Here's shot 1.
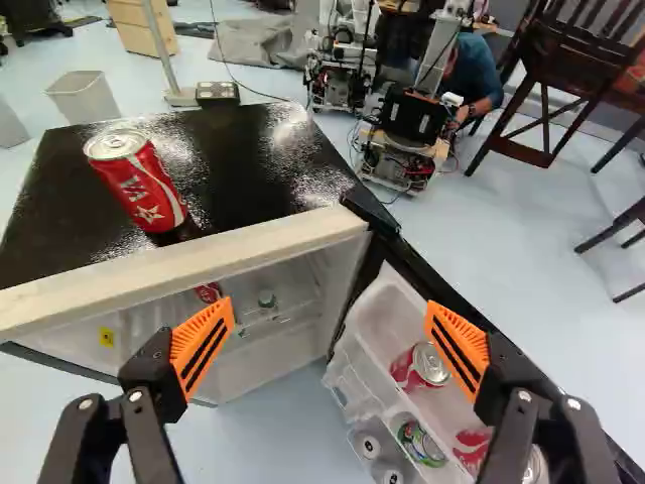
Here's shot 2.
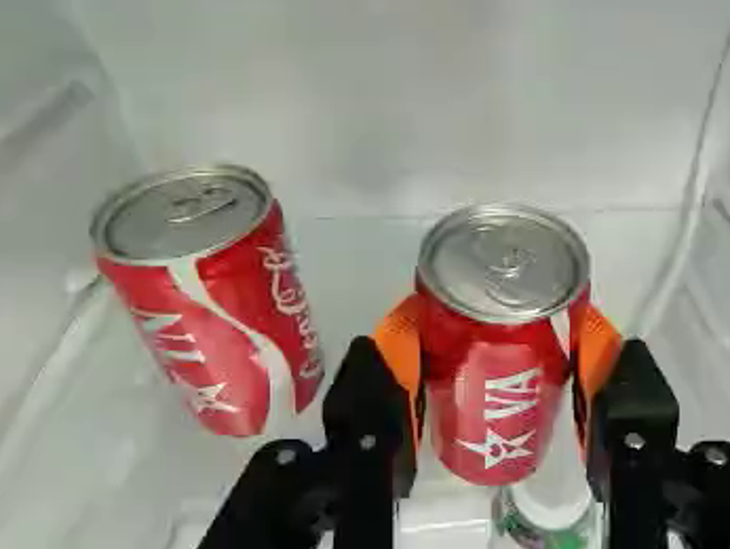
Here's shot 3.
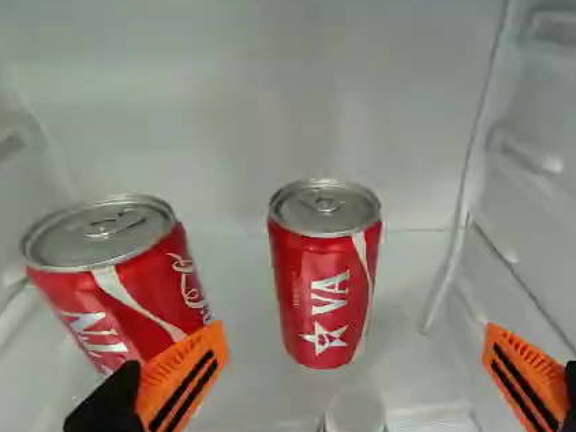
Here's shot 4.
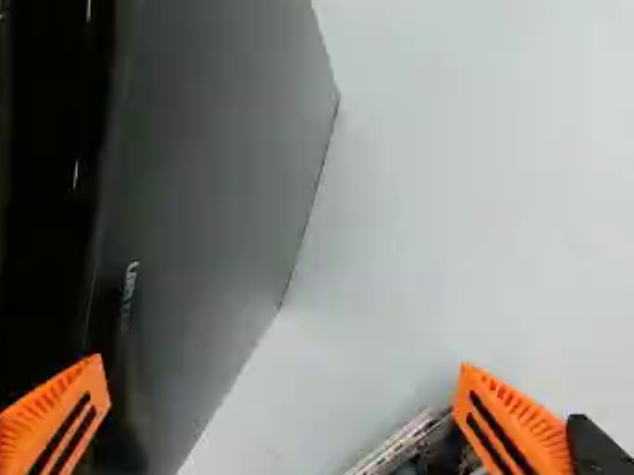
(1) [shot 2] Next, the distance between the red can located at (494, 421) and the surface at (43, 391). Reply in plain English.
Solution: Going straight from the red can located at (494, 421) to the surface at (43, 391) covers 216 millimetres.
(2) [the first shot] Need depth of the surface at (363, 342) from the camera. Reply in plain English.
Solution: The camera's distance to the surface at (363, 342) comes out to 402 millimetres.
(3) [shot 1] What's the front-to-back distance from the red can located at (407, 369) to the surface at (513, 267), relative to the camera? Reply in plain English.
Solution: Compared with the red can located at (407, 369), the surface at (513, 267) is farther from the lens by 1022 millimetres.
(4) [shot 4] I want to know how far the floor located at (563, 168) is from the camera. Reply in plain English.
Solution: The distance from the camera to the floor located at (563, 168) is 867 millimetres.
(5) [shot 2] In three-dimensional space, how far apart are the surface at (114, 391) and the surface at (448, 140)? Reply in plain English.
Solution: In the real scene, the surface at (114, 391) and the surface at (448, 140) are separated by 243 millimetres, point to point.
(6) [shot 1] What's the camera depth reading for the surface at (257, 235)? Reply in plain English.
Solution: Measured from the camera, the surface at (257, 235) is 308 millimetres away.
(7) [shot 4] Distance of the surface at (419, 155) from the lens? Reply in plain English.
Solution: The camera sees the surface at (419, 155) at a depth of 893 millimetres.
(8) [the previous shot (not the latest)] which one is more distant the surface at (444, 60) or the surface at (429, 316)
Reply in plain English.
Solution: Seen from the camera, of the surface at (444, 60) and the surface at (429, 316) the further one is the surface at (429, 316).
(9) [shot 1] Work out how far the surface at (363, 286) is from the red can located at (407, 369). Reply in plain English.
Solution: The estimated distance from the red can located at (407, 369) to the surface at (363, 286) is 162 millimetres.
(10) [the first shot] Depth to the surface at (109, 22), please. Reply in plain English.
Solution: From the lens, the surface at (109, 22) is about 3271 millimetres away.
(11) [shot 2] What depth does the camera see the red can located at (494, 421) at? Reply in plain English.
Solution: From where the picture was taken, the red can located at (494, 421) is about 177 millimetres away.
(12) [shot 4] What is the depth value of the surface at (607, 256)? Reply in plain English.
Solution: Measured from the camera, the surface at (607, 256) is 877 millimetres away.
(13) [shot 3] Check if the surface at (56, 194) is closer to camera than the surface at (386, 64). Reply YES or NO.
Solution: NO
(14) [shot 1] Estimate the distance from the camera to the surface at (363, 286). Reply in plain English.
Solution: The z-distance from the camera to the surface at (363, 286) is 448 millimetres.
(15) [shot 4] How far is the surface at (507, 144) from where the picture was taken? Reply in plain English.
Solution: The camera is separated from the surface at (507, 144) by 872 millimetres.
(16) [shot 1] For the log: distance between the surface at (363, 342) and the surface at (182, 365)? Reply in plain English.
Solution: The surface at (363, 342) and the surface at (182, 365) sit about 325 millimetres from each other.
